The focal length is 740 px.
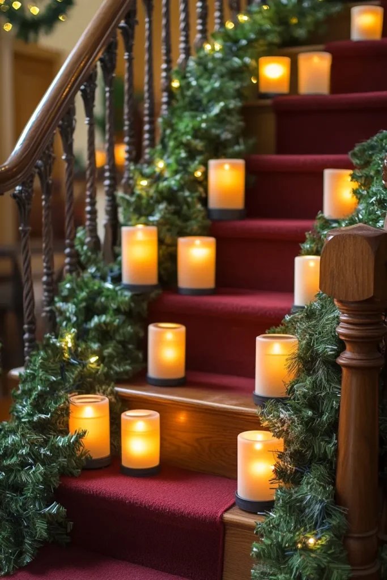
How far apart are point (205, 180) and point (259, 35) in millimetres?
708

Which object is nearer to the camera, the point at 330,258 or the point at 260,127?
the point at 330,258

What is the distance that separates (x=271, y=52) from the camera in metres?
2.97

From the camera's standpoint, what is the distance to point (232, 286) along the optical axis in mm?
2594

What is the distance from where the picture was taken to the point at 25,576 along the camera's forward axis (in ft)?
5.85

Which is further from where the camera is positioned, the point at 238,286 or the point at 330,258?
the point at 238,286

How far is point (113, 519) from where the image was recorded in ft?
6.28

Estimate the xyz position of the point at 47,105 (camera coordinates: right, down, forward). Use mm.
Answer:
(-464, -588, 2338)

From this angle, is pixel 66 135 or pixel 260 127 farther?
pixel 260 127

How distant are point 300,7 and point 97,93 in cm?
469

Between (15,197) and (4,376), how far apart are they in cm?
239

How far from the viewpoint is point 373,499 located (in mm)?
1402

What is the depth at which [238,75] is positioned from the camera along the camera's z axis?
2.85 m

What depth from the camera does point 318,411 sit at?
157cm

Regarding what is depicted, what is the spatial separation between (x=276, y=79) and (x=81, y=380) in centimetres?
144

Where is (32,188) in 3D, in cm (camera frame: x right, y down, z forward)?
(-51, -32, 235)

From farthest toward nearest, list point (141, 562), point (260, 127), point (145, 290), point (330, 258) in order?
1. point (260, 127)
2. point (145, 290)
3. point (141, 562)
4. point (330, 258)

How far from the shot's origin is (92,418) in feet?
6.68

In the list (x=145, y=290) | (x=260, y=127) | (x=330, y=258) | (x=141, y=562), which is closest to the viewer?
(x=330, y=258)

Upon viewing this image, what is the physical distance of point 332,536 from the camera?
1375 mm

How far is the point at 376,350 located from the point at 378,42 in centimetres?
182

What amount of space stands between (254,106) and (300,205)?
1.54ft

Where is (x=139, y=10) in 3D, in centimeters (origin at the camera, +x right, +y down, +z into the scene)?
(-42, -220, 580)
